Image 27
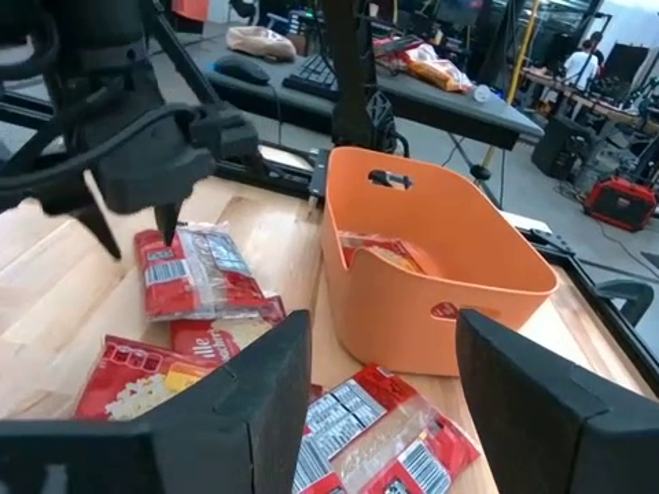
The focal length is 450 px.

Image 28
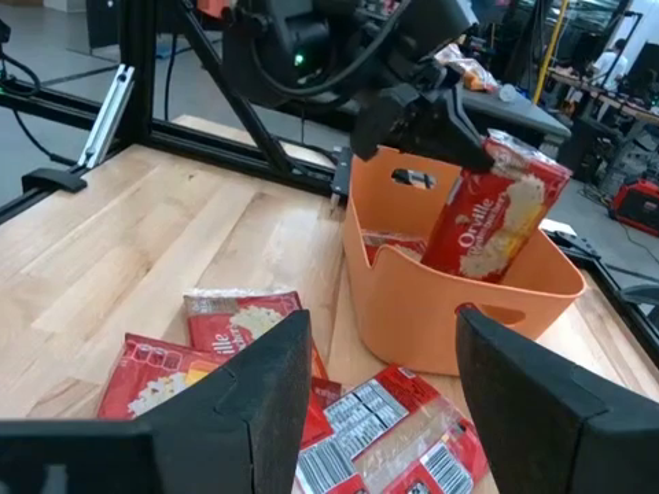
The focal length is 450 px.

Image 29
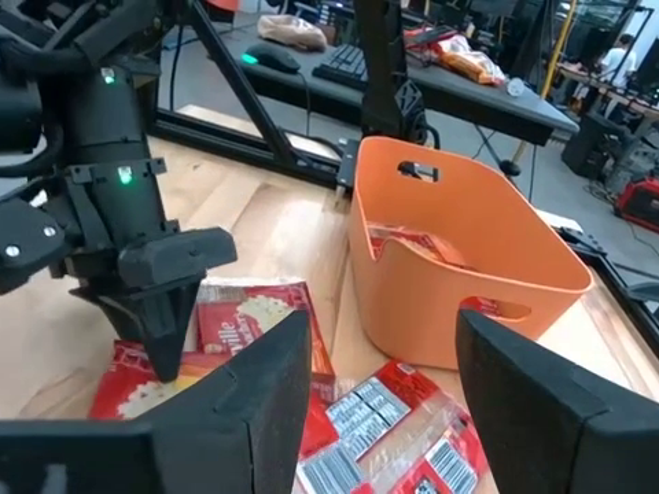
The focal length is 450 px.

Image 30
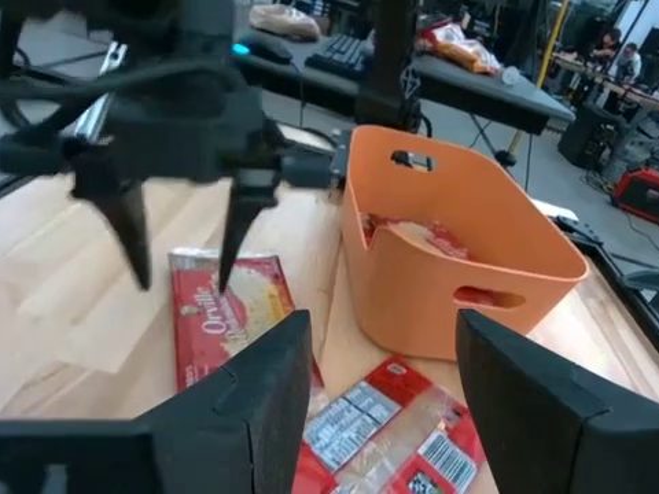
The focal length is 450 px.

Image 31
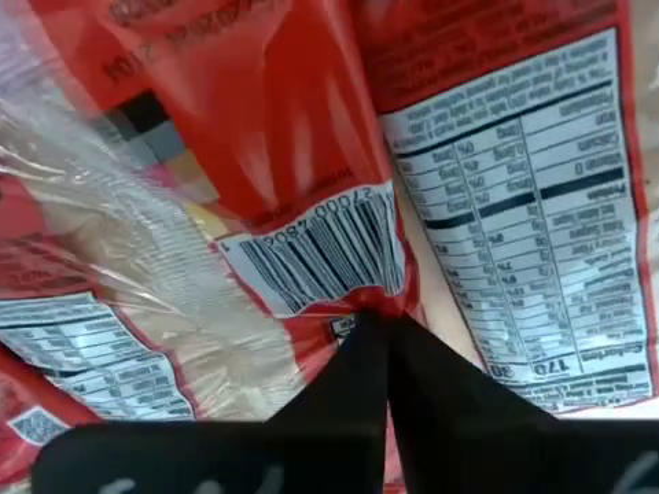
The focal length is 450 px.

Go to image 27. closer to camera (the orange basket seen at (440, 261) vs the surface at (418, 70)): orange basket seen at (440, 261)
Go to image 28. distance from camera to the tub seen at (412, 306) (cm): 35.1
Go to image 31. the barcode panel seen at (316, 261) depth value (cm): 9.1
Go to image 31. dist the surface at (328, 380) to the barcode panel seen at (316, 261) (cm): 2.8
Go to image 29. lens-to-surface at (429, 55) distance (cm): 105.2
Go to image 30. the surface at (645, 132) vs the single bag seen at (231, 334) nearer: single bag seen at (231, 334)
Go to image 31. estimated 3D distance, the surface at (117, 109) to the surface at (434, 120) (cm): 5.2
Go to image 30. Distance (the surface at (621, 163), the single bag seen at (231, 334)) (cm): 486.2
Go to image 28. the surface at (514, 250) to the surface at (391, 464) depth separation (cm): 8.9
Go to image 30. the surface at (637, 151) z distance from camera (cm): 425.3
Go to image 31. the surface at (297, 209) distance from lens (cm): 8.4
